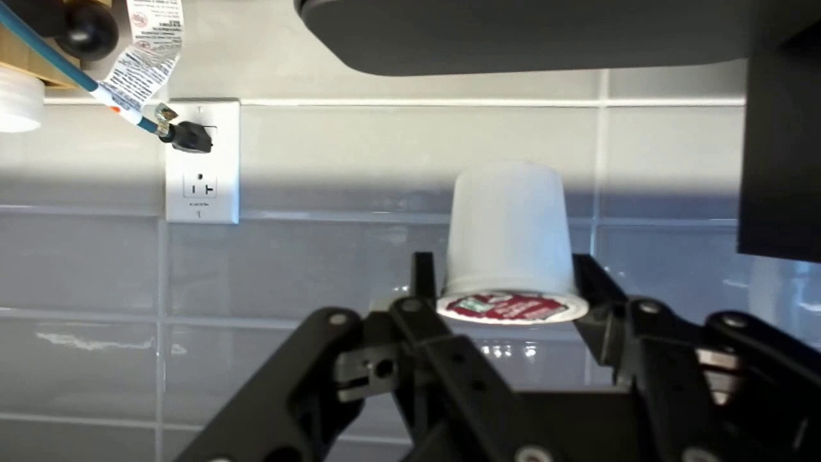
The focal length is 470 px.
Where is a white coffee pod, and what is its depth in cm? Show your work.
Location: (510, 224)
Edge pixels: (513, 163), (513, 324)
Apparent size = 324 - 163 = 161 px
Actual size ≈ 5.6 cm
Distance from the camera = focal length * actual size / apparent size = 470 * 5.6 / 161 = 16.3 cm
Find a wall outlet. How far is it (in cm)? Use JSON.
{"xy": [203, 160], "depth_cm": 44.1}
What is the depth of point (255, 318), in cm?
44.9
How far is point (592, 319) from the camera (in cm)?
14.4
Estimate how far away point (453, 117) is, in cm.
42.9
